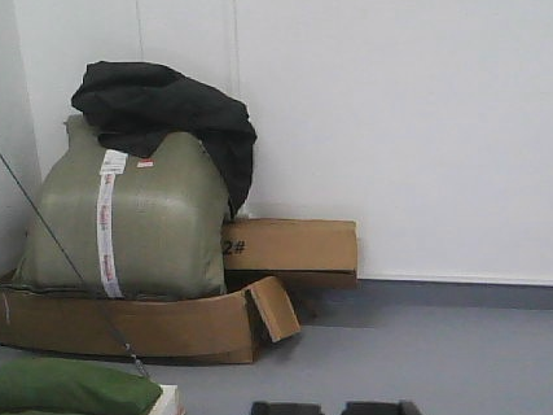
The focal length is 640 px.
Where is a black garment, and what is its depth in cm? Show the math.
Position in the image: (139, 101)
Edge pixels: (83, 78), (252, 165)
Size in pixels = sqrt((252 - 83)^2 + (165 - 78)^2) = 190 px
True size: about 60.6 cm
Depth = focal length * true size / size in pixels = 640 * 60.6 / 190 = 204.1 cm
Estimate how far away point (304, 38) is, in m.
2.220
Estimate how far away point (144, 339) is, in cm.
200.5
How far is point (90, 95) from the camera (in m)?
2.061
